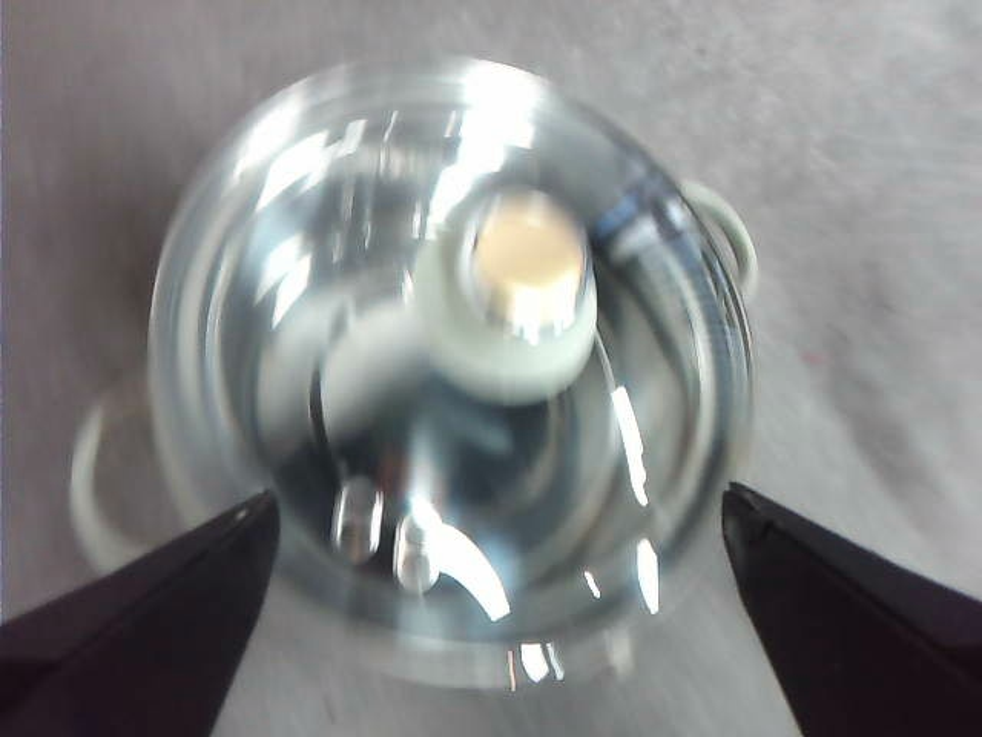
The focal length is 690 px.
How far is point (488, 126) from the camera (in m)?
0.305
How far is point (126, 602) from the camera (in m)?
0.089
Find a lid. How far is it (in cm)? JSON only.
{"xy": [447, 370], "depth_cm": 25.8}
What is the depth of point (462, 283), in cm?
23.6
